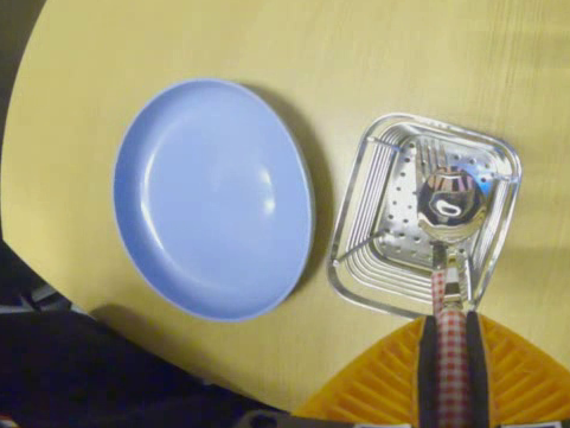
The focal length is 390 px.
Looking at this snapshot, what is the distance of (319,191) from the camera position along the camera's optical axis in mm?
301

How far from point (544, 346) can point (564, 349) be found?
0.058 feet

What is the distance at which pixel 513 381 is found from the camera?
0.086 metres

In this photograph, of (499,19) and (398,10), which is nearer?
(499,19)

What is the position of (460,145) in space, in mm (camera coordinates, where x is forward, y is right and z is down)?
(237, 116, -53)

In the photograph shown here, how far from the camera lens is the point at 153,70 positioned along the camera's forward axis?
1.220 feet

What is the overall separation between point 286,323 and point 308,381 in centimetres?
7.2

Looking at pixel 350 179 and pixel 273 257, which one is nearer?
pixel 350 179

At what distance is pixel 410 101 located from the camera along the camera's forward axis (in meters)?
0.260

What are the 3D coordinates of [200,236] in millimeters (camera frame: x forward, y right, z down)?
(351, -79, 24)

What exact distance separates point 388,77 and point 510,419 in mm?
263

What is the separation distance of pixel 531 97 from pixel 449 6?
0.105 metres

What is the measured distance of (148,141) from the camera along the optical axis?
350 millimetres

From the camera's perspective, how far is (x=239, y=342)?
14.59 inches

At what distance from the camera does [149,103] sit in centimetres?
32.2

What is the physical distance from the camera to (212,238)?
34.6 cm

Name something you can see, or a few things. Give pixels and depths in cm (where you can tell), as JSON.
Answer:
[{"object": "spoon", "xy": [449, 202]}, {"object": "blue plate", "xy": [212, 196], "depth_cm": 33.9}, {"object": "wire cutlery holder", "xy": [389, 249]}]

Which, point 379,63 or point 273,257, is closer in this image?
point 379,63
